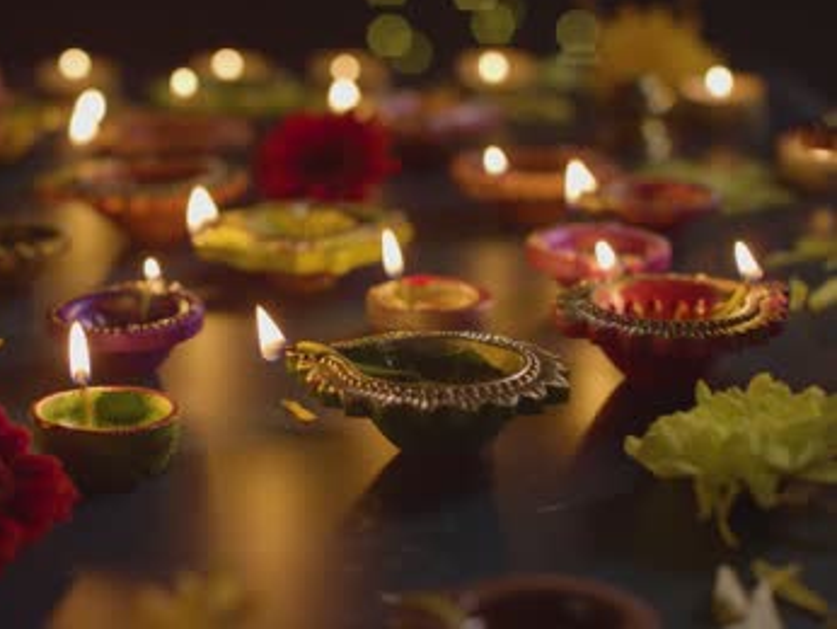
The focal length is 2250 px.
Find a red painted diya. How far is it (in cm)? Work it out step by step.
Pixel: (671, 322)
Edge pixels: (557, 322), (784, 318)
Size in the image = √((784 - 557)² + (322 - 318)²) = 227 px
Physical size ≈ 7.0 cm
Depth = focal length · physical size / size in the image = 2250 · 7.0 / 227 = 69.4 cm
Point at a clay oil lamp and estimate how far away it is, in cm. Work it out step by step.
Pixel: (424, 383)
Edge pixels: (264, 359), (564, 397)
Size in the image = √((564 - 264)² + (397 - 359)²) = 302 px
Physical size ≈ 8.6 cm
Depth = focal length · physical size / size in the image = 2250 · 8.6 / 302 = 64.1 cm
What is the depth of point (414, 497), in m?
0.63
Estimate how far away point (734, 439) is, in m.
0.61
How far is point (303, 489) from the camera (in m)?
0.64
